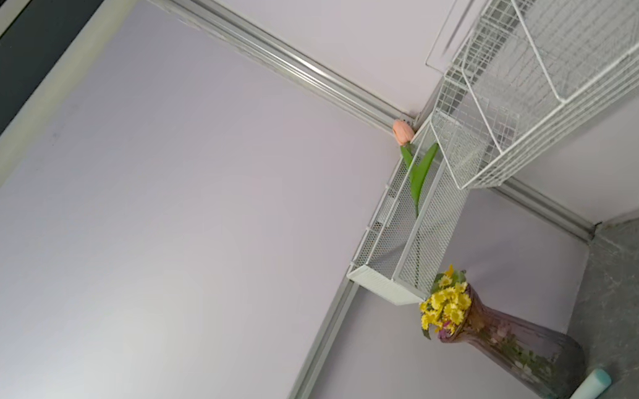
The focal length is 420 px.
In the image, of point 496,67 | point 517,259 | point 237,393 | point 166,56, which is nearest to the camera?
point 496,67

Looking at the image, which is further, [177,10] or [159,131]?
[177,10]

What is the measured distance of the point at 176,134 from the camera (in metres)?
0.76

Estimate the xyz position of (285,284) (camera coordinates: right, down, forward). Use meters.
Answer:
(-0.051, 0.134, 0.700)

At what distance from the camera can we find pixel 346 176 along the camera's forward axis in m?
0.76

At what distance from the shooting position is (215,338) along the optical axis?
67.1 centimetres

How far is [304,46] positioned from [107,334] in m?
0.54

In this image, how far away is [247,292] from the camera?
2.278ft

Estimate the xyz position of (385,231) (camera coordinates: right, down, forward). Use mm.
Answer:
(119, 53, 710)

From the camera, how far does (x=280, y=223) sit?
0.73m

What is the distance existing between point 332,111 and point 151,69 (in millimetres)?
316

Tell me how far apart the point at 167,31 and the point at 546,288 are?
0.82 metres

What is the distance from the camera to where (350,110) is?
0.79 meters

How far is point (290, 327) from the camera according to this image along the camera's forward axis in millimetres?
680

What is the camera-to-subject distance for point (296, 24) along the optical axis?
28.67 inches

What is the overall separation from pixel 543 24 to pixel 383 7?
215 mm

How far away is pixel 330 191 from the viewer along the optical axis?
75.2 centimetres

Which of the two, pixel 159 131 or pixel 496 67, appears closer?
pixel 496 67

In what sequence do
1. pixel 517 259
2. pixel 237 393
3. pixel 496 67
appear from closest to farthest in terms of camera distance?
pixel 496 67, pixel 237 393, pixel 517 259

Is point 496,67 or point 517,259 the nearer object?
point 496,67

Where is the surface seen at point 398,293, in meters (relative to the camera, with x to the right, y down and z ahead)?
(0.126, 0.136, 0.625)

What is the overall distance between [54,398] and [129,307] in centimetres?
14.6

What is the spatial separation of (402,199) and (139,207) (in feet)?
1.42
